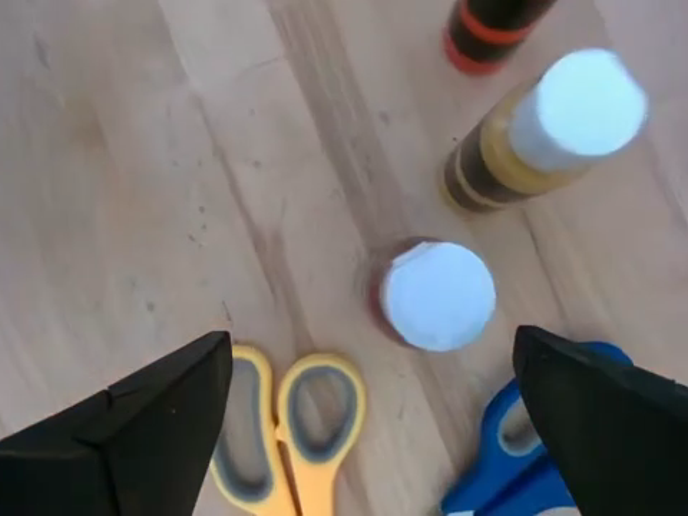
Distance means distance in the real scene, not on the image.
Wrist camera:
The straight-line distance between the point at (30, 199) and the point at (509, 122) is 210 mm.
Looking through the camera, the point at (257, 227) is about 209 mm away.
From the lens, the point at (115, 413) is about 65 mm away.
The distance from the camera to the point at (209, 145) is 211 mm.
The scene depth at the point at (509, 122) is 132 mm.
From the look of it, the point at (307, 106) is 211 mm from the camera.
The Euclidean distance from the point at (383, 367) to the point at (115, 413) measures 152 mm.
